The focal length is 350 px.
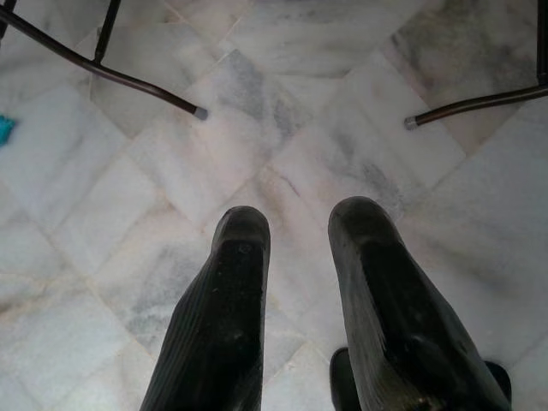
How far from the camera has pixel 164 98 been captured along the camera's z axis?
29.12 inches

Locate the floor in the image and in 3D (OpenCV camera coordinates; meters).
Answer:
[300, 103], at (0.052, -0.234, 0.780)

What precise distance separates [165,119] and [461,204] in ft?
2.202

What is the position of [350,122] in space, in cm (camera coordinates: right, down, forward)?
(16.0, -18.5, 75.4)

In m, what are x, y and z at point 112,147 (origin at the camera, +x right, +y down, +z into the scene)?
(-0.388, -0.140, 0.813)

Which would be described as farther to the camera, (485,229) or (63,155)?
(63,155)

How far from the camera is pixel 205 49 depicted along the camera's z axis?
2.783 ft

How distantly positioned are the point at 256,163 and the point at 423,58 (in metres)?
0.460

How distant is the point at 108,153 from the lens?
2.662ft

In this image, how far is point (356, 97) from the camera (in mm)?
770

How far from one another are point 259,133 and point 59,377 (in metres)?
0.662

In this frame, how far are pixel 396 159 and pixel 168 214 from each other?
499 millimetres

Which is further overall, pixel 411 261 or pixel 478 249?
pixel 478 249

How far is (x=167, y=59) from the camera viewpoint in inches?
33.60

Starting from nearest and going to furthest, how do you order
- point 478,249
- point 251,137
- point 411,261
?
1. point 411,261
2. point 478,249
3. point 251,137

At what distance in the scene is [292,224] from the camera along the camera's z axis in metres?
0.715

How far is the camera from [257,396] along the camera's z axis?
0.060 metres

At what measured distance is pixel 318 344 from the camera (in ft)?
2.150
